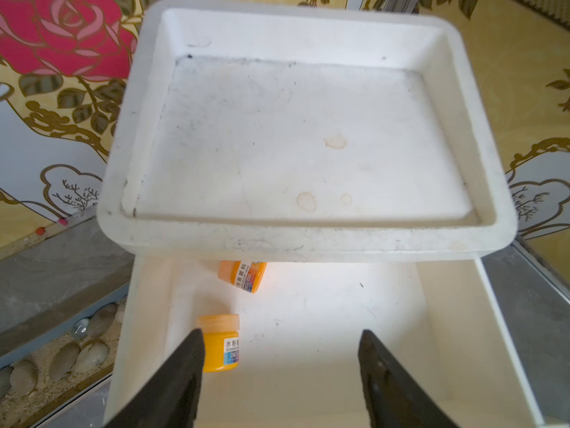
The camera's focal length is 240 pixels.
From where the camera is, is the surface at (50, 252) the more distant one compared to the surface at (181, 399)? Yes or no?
Yes
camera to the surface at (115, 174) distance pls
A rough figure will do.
6 inches
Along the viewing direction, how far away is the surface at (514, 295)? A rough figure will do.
16 inches
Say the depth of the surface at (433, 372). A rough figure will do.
8 inches
